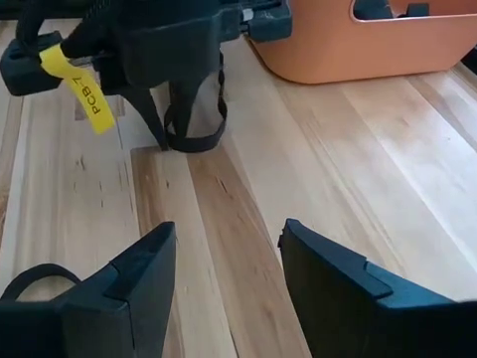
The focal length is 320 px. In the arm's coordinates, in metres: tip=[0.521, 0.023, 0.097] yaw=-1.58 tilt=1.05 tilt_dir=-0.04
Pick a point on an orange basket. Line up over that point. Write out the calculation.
Orange basket: at (340, 48)
Spot straight below the gripper: (209, 322)
Offset right in the image ≈ 0.118 m
Offset up in the image ≈ 0.224 m
Image right, in the arm's axes = (cos(yaw), sin(yaw)) = (cos(-1.58), sin(-1.58)) = (-0.009, -1.000)
Image up, in the arm's axes = (-sin(yaw), cos(yaw)) = (1.000, -0.009)
Move = offset right × image right + offset up × image up = 0.118 × (-0.009, -1.000) + 0.224 × (1.000, -0.009) = (0.223, -0.120) m
New position = tip + move = (0.521, 0.023) + (0.223, -0.120) = (0.744, -0.097) m
Distance to move = √(0.223² + (-0.120)²) = 0.253 m
Already lined up (within 0.02 m)? 0.253 ≥ 0.02, so no
